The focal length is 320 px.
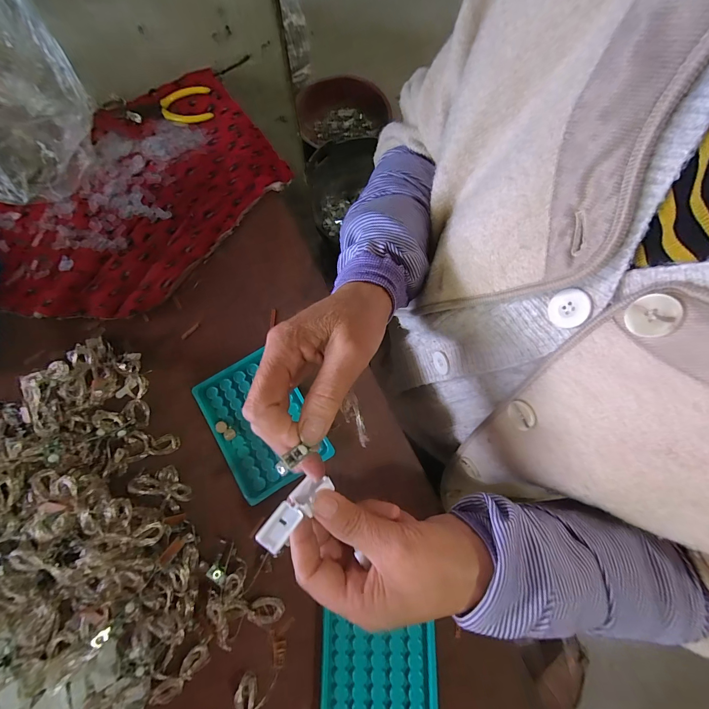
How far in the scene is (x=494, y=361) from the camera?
0.860 ft

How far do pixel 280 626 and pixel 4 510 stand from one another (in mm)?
254

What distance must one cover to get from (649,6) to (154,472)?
0.46 meters

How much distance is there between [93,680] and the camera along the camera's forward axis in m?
0.27

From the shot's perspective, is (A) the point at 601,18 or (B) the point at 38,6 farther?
(B) the point at 38,6

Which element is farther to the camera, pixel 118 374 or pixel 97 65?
pixel 97 65

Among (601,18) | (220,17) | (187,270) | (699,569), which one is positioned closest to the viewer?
(601,18)

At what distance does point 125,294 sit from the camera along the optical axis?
1.145ft

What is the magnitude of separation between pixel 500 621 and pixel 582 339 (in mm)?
176

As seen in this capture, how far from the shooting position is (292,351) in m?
0.19

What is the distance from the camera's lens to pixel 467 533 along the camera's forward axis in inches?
8.30

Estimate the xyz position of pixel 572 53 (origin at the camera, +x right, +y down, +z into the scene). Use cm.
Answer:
(11.6, -16.1, 17.0)

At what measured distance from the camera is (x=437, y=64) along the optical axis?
28.0 cm

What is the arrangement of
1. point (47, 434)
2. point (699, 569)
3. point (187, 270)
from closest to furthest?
point (699, 569) → point (47, 434) → point (187, 270)

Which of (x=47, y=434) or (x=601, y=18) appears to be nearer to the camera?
(x=601, y=18)

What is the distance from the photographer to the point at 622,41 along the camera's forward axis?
14.8 centimetres

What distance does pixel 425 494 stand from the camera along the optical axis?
311 millimetres

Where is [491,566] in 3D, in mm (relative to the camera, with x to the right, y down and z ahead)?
(83, 128, 193)

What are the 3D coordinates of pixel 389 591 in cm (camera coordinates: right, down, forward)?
(2.1, 14.2, 19.0)

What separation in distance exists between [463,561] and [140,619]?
278 mm

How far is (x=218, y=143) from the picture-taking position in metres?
0.40

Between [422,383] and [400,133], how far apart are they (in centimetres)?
26.0

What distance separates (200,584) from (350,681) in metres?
0.16
